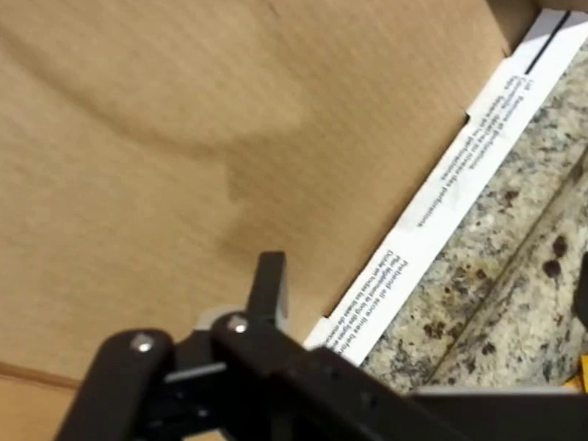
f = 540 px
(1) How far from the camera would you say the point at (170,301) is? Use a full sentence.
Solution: Looking through the camera, the point at (170,301) is about 10.4 inches away.
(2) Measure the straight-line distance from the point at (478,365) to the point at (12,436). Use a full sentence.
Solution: The direct distance between the point at (478,365) and the point at (12,436) works out to 7.8 inches.
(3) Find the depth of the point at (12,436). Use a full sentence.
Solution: The point at (12,436) appears at a camera distance of 8.6 inches.
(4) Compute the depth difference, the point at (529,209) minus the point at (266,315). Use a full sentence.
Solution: The depth of the point at (529,209) exceeds that of the point at (266,315) by 5.9 inches.
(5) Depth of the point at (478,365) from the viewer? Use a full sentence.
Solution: The point at (478,365) lies at roughly 9.8 inches from the camera.
